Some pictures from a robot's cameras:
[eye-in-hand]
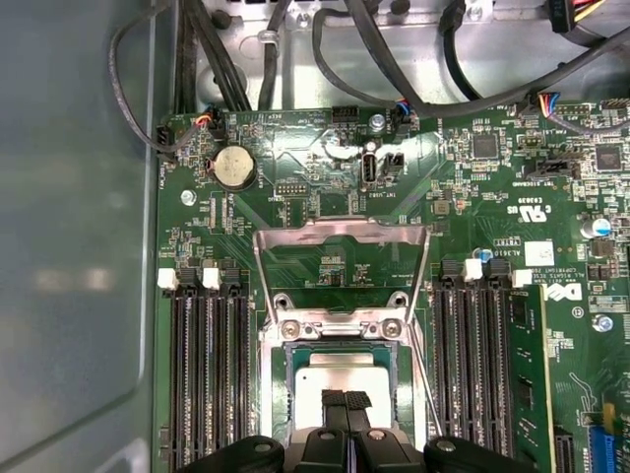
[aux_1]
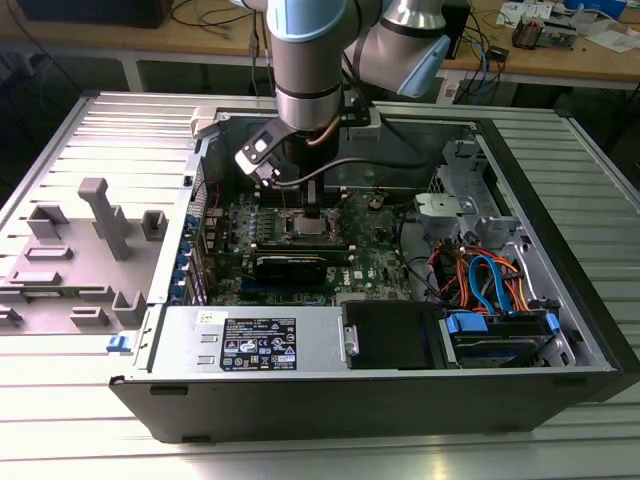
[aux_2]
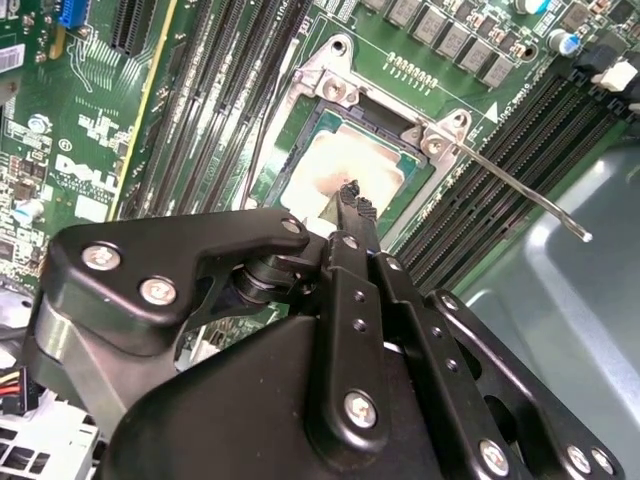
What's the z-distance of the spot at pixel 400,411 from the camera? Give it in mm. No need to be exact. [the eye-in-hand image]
~178 millimetres
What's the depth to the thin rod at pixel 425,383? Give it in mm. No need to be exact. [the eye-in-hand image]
~178 millimetres
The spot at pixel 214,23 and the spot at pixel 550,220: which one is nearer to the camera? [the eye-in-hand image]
the spot at pixel 550,220
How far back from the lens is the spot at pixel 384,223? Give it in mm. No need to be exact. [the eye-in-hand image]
~189 millimetres
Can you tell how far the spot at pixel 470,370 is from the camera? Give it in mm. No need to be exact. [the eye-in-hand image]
~177 millimetres
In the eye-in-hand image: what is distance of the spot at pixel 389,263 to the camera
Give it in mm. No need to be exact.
~186 millimetres
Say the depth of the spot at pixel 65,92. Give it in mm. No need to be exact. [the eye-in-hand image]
~133 millimetres
